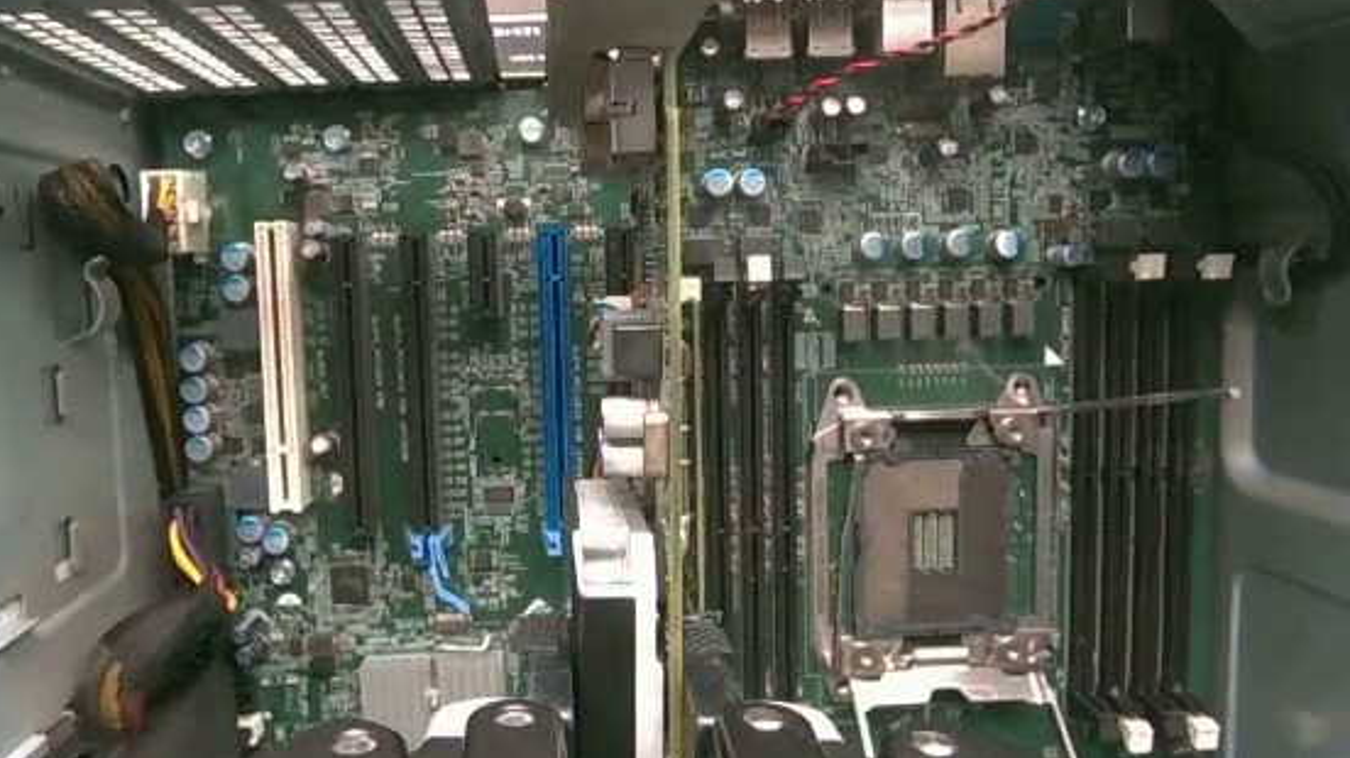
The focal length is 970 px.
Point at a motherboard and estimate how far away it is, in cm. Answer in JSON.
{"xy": [950, 277], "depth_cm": 29.4}
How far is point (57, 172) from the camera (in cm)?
22.3
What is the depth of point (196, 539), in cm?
26.7
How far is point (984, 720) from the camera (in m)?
0.30
